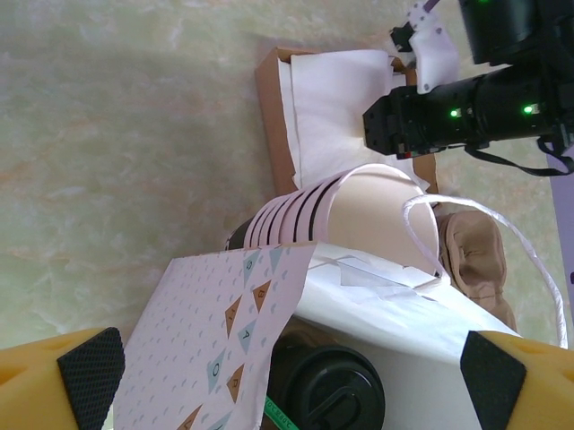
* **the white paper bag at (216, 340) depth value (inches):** 5.8
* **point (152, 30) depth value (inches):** 14.7
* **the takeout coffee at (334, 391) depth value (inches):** 10.1
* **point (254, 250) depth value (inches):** 6.3
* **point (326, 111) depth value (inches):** 16.6
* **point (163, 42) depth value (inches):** 14.9
